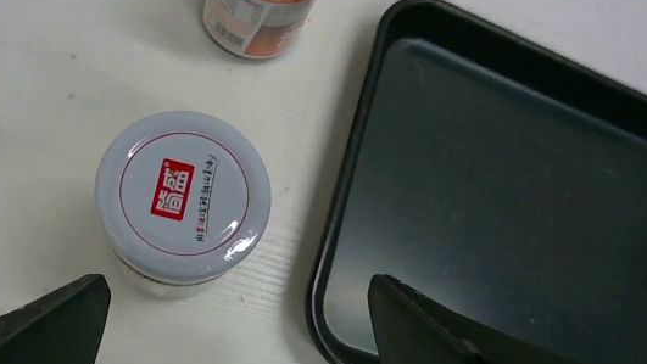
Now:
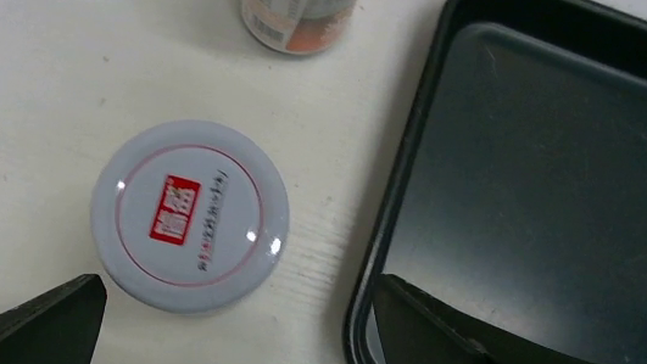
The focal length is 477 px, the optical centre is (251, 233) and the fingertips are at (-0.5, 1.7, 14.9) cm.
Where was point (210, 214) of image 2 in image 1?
[203, 193]
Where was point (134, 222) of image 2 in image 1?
[136, 200]
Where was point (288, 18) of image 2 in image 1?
[249, 25]
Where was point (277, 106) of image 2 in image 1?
[237, 105]
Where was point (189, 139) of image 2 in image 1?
[182, 127]
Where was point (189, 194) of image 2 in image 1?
[184, 175]
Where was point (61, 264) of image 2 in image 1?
[38, 255]
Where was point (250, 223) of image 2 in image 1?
[239, 201]
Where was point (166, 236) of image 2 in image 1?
[165, 212]
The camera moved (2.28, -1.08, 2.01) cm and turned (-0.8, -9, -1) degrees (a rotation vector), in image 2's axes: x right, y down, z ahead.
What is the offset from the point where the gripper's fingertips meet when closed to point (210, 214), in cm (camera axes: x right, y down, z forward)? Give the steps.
Same point in image 1: (203, 193)
Lens distortion: small
Corrected for the turn = (203, 193) rotated by (0.8, 9, 1) degrees = (279, 186)
Shift in x = 279 − 210 = 69 px
Pixels from centre = 279 − 251 = 28 px
Depth = (focal length × move right − pixels from centre × move ahead) ÷ shift = (477 × 2.28 − 28 × 2.01) ÷ 69 = (1087.56 − 56.28) ÷ 69 = 1031.28 ÷ 69 = 14.9 cm
Right of the camera = (x − centre x) × depth ÷ focal length = (210 − 251) × 14.9 ÷ 477 = -1.3 cm
Down from the camera = (y − centre y) × depth ÷ focal length = (214 − 233) × 14.9 ÷ 477 = -0.6 cm
Offset = (right, down, depth) − fingertips = (-1.3, -0.6, 14.9) − (-0.5, 1.7, 14.9) = (-0.8, -2.3, 0.0) cm
Between the fingers? no
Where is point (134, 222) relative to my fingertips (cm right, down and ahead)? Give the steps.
Same point in image 1: (136, 200)
Lens distortion: small
Corrected for the turn = (136, 200) rotated by (0.8, 9, 1) degrees = (214, 193)
Shift in x = 214 − 134 = 80 px
Pixels from centre = 214 − 251 = -37 px
Depth = (focal length × move right − pixels from centre × move ahead) ÷ shift = (477 × 2.28 − (-37) × 2.01) ÷ 80 = (1087.56 − (-74.37)) ÷ 80 = 1161.93 ÷ 80 = 14.5 cm
Right of the camera = (x − centre x) × depth ÷ focal length = (134 − 251) × 14.5 ÷ 477 = -3.6 cm
Down from the camera = (y − centre y) × depth ÷ focal length = (222 − 233) × 14.5 ÷ 477 = -0.3 cm
Offset = (right, down, depth) − fingertips = (-3.6, -0.3, 14.5) − (-0.5, 1.7, 14.9) = (-3.1, -2.0, -0.4) cm
Between the fingers? maybe
